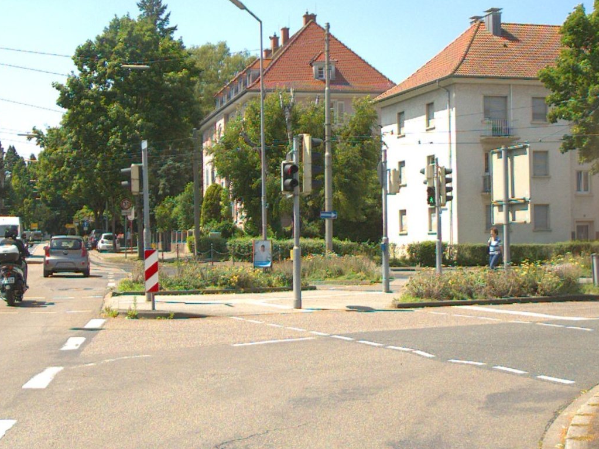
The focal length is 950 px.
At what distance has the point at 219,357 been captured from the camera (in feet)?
37.8

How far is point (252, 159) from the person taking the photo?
178 feet

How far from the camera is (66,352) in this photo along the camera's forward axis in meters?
11.9

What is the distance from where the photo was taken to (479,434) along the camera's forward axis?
24.3ft

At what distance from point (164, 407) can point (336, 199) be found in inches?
1584

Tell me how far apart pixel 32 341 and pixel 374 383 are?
5.51 m

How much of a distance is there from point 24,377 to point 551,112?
125 feet

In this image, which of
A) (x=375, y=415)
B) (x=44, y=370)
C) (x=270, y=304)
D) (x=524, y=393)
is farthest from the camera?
(x=270, y=304)

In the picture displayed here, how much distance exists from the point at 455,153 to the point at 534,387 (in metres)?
43.8

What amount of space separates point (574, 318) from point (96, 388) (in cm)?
1061

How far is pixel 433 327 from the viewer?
15315 mm

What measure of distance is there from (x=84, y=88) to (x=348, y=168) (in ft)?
50.5

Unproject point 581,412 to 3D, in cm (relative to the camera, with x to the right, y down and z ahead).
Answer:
(235, 150, 801)

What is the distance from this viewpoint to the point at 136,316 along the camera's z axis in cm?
1685

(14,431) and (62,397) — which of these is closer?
(14,431)

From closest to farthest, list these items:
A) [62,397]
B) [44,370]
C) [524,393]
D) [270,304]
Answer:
[62,397] → [524,393] → [44,370] → [270,304]

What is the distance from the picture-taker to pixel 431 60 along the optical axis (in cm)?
6030

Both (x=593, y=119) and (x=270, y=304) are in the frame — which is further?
(x=593, y=119)

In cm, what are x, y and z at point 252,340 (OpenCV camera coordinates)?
(-66, 156, 1332)

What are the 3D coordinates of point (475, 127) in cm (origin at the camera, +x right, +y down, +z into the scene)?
(978, -514, 5304)

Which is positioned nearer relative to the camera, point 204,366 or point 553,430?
point 553,430

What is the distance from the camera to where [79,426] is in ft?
24.5

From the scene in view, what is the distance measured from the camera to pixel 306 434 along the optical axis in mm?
7205
